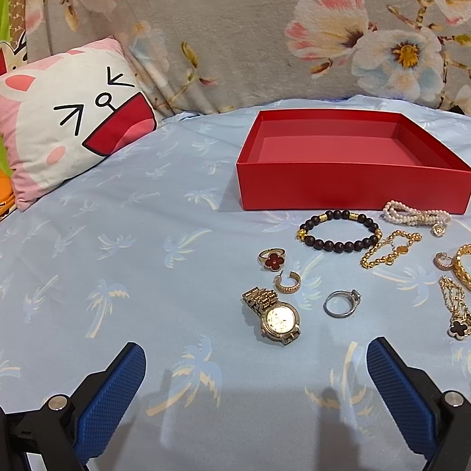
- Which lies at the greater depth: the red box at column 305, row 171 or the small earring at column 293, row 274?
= red box
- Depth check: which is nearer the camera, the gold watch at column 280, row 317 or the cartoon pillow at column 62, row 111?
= gold watch
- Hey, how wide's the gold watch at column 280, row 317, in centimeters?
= 2.0
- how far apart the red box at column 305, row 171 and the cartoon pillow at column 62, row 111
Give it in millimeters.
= 476
